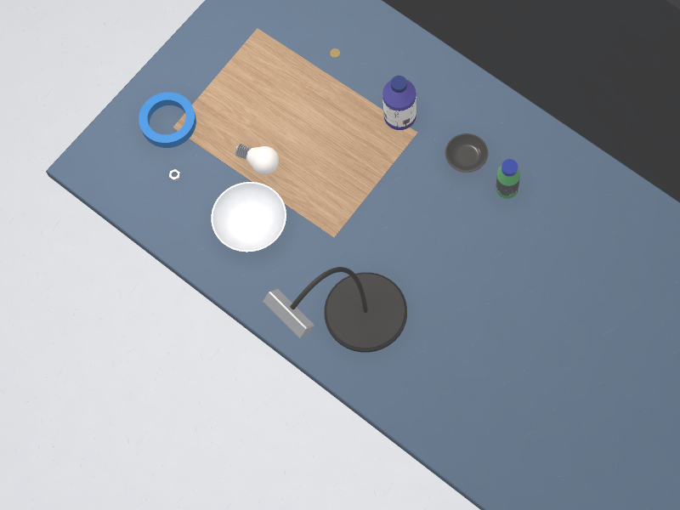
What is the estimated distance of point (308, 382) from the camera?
11.887ft

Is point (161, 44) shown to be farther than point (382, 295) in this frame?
Yes

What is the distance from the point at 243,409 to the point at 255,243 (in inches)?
29.88

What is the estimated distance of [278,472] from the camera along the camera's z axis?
355.2cm

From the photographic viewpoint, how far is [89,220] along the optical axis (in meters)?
3.797

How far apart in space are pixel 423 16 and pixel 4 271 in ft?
3.881

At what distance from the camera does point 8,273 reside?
3.759 meters

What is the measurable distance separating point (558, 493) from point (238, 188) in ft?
2.723

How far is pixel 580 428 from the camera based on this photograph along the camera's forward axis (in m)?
2.804

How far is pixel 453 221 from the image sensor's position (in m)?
2.959

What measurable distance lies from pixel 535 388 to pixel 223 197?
692 millimetres

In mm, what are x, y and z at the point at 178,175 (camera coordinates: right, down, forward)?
(-312, -154, 3011)

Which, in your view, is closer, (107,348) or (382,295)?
(382,295)

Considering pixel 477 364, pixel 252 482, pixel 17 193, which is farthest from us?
pixel 17 193

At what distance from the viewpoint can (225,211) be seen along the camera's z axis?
117.19 inches

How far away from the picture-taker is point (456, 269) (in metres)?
2.924

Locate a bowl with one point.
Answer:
[248,217]

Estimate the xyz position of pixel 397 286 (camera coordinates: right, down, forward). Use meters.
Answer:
(0.107, 0.058, 2.905)
